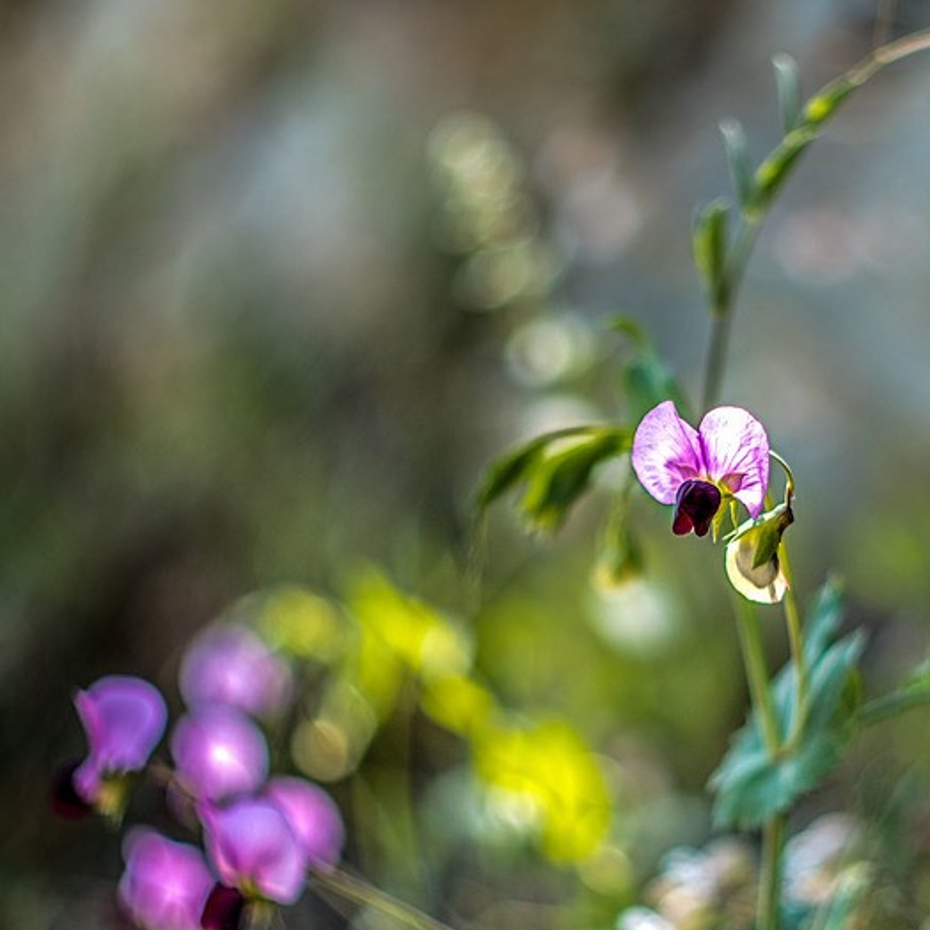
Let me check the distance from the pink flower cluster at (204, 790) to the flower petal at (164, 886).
1.7 centimetres

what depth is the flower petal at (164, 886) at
37.5 centimetres

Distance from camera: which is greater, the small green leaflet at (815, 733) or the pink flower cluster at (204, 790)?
the pink flower cluster

